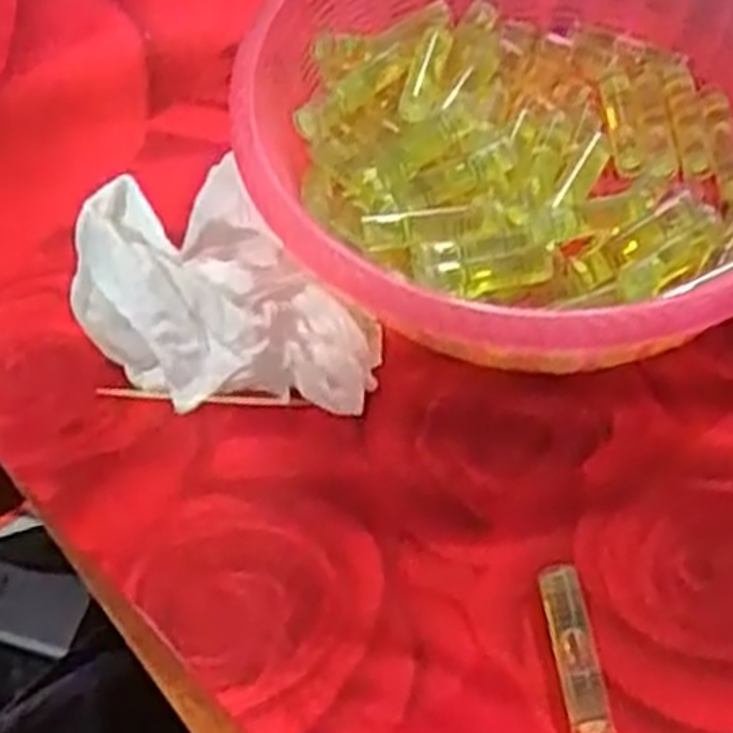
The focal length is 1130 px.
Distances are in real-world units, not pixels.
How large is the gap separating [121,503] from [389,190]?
0.364ft

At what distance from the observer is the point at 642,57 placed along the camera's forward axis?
0.363 meters

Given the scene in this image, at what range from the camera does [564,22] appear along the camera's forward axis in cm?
37.6

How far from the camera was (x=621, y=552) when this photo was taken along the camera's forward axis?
0.281 m

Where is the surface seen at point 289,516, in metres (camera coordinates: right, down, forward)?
(-0.020, 0.039, 0.294)

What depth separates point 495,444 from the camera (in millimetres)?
297

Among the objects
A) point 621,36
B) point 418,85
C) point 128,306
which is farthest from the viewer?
point 621,36

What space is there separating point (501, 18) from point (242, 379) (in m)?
0.157

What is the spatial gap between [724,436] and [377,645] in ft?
0.343

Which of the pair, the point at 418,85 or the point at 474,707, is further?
the point at 418,85

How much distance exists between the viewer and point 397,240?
30.7 centimetres

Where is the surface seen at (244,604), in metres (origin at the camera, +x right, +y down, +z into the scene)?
(-0.030, 0.059, 0.283)

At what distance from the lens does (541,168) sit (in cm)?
32.7

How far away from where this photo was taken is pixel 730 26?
1.155 feet

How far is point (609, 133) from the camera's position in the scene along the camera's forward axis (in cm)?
34.6

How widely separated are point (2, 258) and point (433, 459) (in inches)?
5.75

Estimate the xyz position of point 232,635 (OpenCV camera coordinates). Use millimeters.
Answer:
(-33, 66, 279)

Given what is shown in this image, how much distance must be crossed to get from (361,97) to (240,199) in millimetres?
49

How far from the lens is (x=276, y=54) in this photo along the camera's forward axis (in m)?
0.330

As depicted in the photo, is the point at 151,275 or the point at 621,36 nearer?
the point at 151,275

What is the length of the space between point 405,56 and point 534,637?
177 mm

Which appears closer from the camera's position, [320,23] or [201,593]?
[201,593]

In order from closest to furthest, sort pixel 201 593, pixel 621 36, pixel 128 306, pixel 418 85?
pixel 128 306, pixel 201 593, pixel 418 85, pixel 621 36
